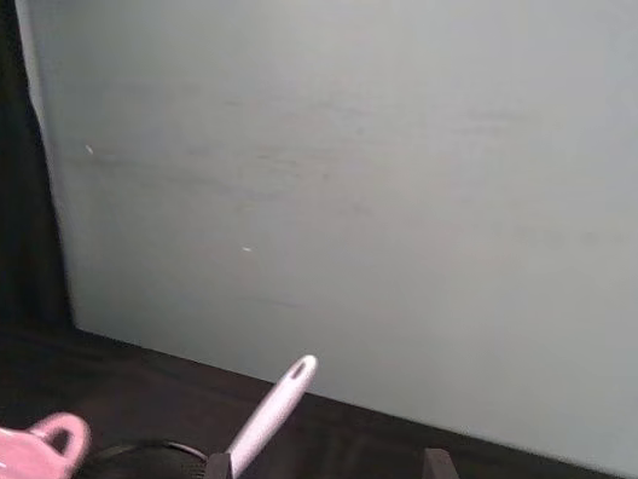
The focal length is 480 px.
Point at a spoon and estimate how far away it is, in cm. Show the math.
Location: (271, 411)
Endpoints: (258, 406), (282, 424)
Apparent span = √((282 - 258)² + (424 - 406)²) = 30 px
Actual span ≈ 1.6 cm
Depth = focal length × actual span / apparent span = 480 × 1.6 / 30 = 25.6 cm
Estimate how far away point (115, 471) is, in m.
0.279
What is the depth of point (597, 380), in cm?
69.3
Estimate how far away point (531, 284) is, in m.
0.677
